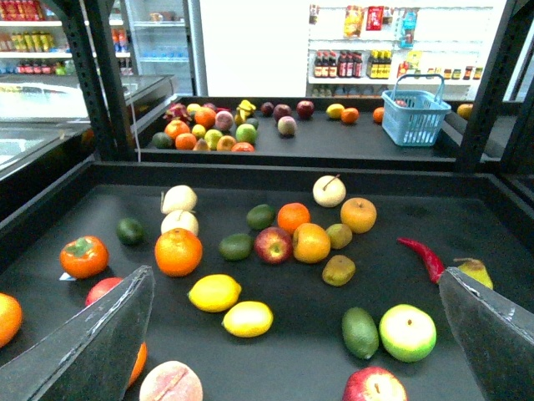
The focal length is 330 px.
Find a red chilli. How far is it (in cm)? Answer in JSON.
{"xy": [420, 254], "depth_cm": 75.6}
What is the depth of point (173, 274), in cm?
68.6
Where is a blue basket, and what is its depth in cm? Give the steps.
Position in the image: (415, 113)
Edges: (384, 110), (450, 110)
Span in pixels = 450 - 384 = 66 px
True span ≈ 30.5 cm
Distance = focal length * true span / span in pixels = 330 * 30.5 / 66 = 152.5 cm
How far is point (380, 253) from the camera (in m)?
0.776
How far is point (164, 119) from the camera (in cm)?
167.9
